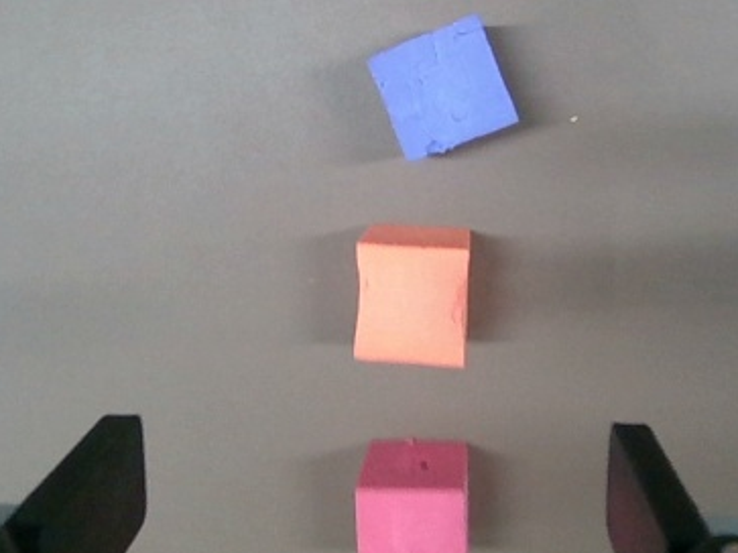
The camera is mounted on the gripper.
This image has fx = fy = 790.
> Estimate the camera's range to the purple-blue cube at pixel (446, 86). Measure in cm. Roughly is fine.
40 centimetres
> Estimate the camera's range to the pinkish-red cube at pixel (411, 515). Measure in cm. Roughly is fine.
42 centimetres
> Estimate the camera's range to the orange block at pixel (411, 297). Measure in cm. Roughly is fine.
41 centimetres
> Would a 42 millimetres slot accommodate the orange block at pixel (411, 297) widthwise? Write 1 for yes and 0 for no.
0
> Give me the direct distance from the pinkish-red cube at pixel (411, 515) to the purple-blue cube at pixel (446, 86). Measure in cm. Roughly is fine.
23 centimetres
